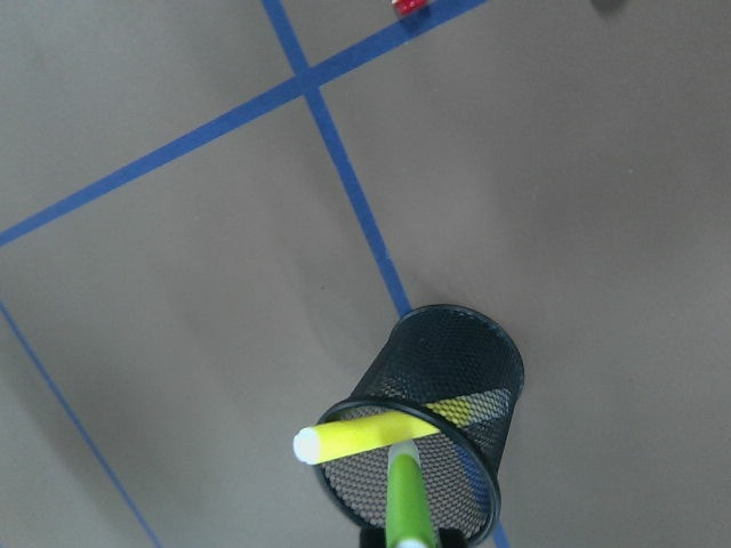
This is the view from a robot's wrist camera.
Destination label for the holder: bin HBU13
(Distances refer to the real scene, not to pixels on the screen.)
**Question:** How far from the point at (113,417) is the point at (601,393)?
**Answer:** Approximately 420 mm.

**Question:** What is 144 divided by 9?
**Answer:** 16

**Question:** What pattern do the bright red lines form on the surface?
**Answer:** The lines on the surface are blue, not red, and they cross each other like a grid.

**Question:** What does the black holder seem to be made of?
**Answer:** It seems to be made of metal mesh.

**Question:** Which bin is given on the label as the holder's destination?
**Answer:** HBU13

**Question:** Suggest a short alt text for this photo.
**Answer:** Mesh holder on a tabletop, seen from above

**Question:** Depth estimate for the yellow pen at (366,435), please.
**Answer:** Approximately 226 mm.

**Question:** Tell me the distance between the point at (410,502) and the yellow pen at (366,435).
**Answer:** Approximately 54 mm.

